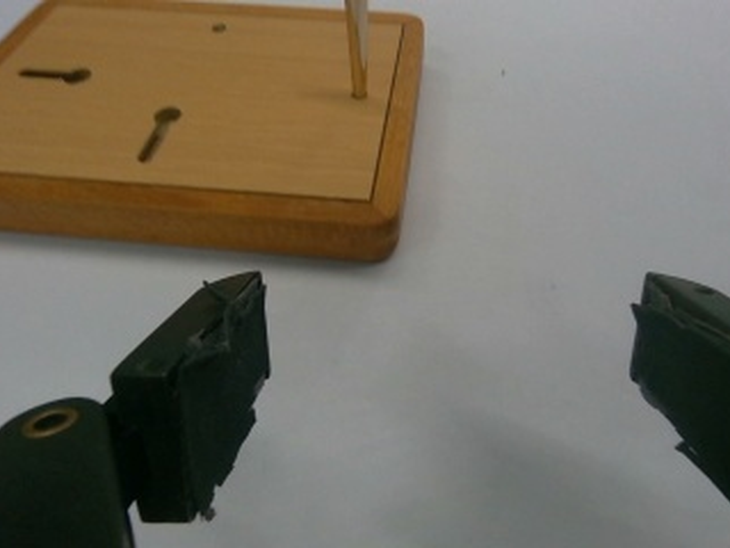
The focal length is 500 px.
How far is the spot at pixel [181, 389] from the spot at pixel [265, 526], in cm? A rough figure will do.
7 centimeters
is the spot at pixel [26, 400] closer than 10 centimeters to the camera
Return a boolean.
false
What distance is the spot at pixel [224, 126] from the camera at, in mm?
179 millimeters
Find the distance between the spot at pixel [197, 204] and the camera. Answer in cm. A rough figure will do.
16 centimeters
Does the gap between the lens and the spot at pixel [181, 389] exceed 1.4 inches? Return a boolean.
true
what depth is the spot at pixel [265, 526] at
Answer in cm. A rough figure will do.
12 centimeters
